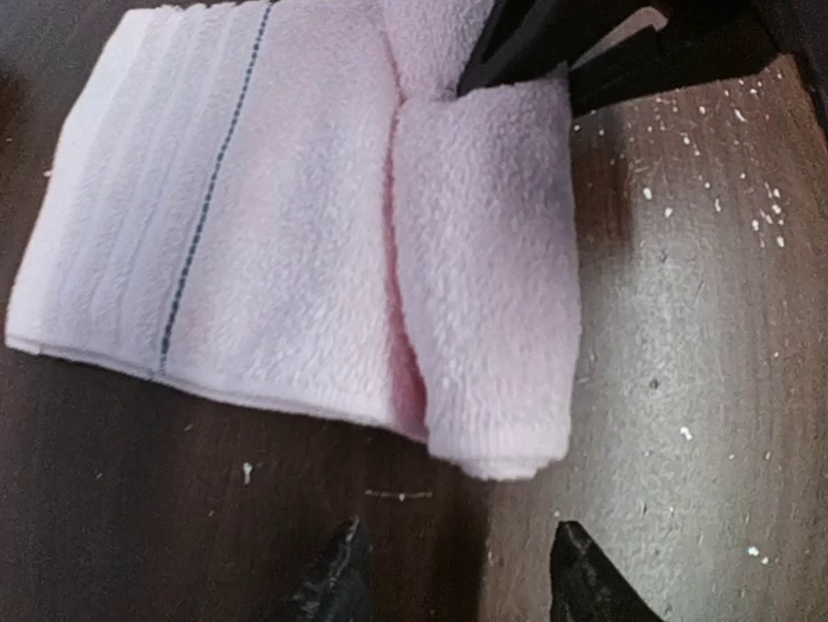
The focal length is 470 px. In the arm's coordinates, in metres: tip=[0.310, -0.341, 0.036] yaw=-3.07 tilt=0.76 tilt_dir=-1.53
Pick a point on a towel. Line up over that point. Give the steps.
Towel: at (282, 225)
Spot straight below the gripper: (458, 527)
Error right in the image ≈ -0.053 m
Error up in the image ≈ 0.082 m
Image right, in the arm's axes = (cos(yaw), sin(yaw)) = (cos(-3.07), sin(-3.07)) = (-0.997, -0.072)
Image up, in the arm's axes = (-sin(yaw), cos(yaw)) = (0.072, -0.997)
Move = error right * image right + error up * image up = -0.053 * (-0.997, -0.072) + 0.082 * (0.072, -0.997) = (0.059, -0.078) m
Goal = tip + move = (0.310, -0.341) + (0.059, -0.078) = (0.369, -0.419) m
Distance to move = sqrt(0.059^2 + (-0.078)^2) = 0.098 m
Lined up before moving (within 0.02 m)? 0.098 >= 0.02, so no
